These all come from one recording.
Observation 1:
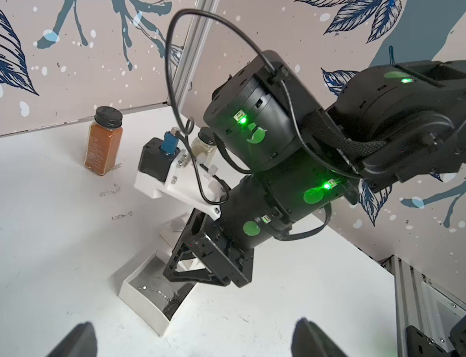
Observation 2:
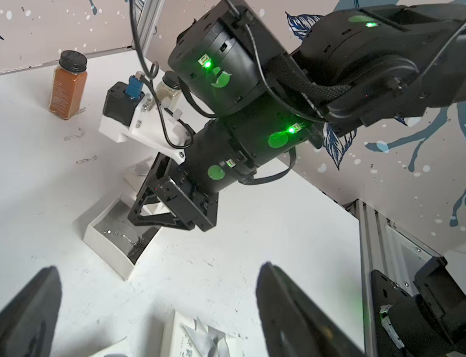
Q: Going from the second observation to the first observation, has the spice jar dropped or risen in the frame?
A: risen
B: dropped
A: B
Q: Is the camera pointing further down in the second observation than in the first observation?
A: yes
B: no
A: A
